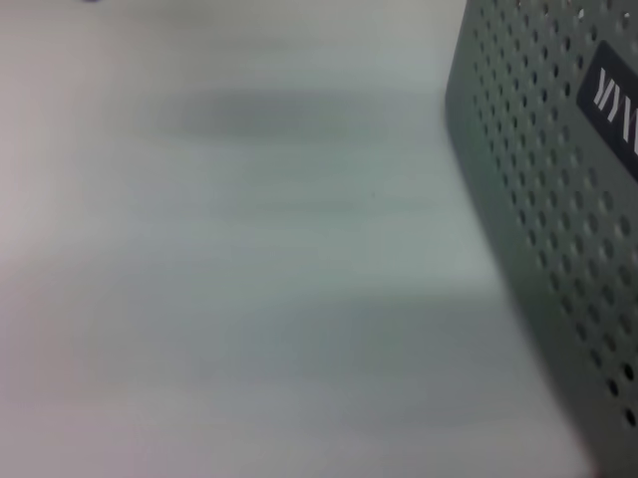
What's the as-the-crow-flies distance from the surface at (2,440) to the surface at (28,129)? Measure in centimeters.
15.9
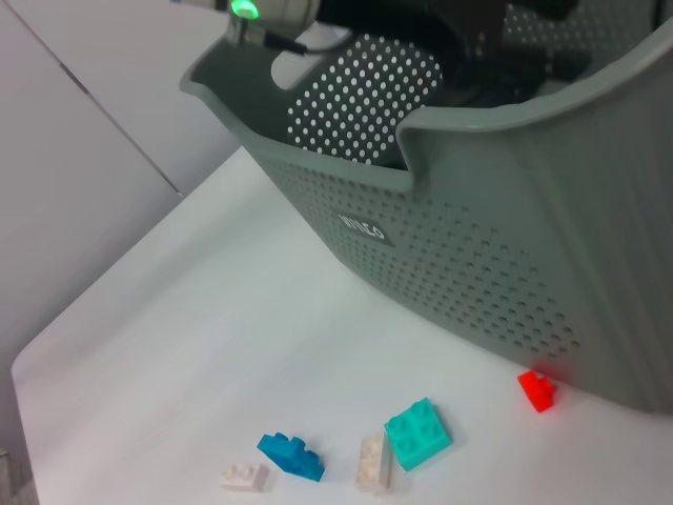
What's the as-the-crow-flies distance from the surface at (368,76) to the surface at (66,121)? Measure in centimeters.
44.1
